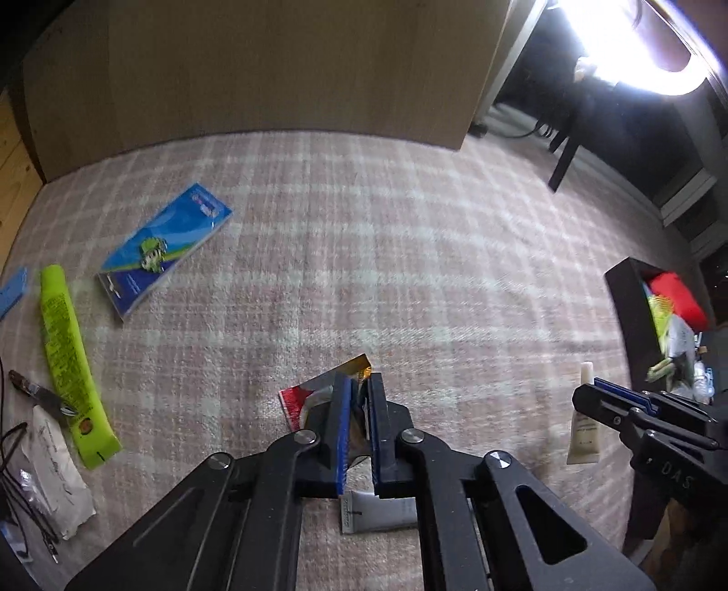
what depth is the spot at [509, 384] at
17.4 centimetres.
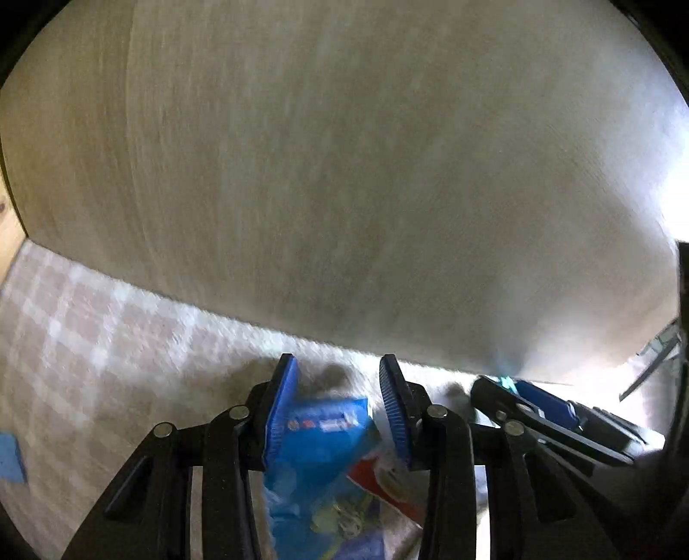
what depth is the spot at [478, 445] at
6.2 centimetres.
